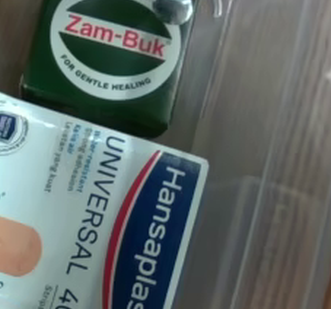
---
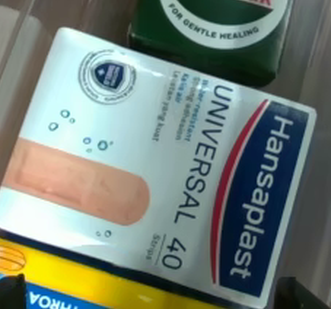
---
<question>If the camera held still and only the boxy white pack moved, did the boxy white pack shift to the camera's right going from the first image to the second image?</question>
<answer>yes</answer>
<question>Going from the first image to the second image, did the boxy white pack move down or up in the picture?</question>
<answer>up</answer>
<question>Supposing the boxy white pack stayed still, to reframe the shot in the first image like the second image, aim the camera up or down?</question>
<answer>down</answer>
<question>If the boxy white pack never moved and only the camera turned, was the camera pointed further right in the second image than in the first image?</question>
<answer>no</answer>
